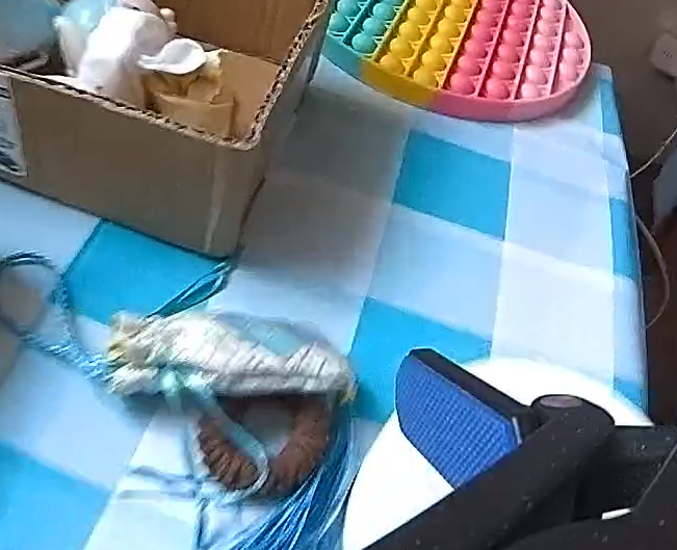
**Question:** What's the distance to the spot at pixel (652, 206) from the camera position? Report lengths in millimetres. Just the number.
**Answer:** 1081

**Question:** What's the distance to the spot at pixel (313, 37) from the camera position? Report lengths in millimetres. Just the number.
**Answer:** 316

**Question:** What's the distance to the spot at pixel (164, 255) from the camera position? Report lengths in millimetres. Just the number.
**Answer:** 298

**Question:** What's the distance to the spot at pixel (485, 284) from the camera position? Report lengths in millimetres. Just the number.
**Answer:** 329

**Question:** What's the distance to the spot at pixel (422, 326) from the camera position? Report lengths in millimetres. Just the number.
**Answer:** 307

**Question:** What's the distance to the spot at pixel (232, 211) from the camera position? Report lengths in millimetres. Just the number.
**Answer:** 280

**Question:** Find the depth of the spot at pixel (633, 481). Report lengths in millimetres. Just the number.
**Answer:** 92

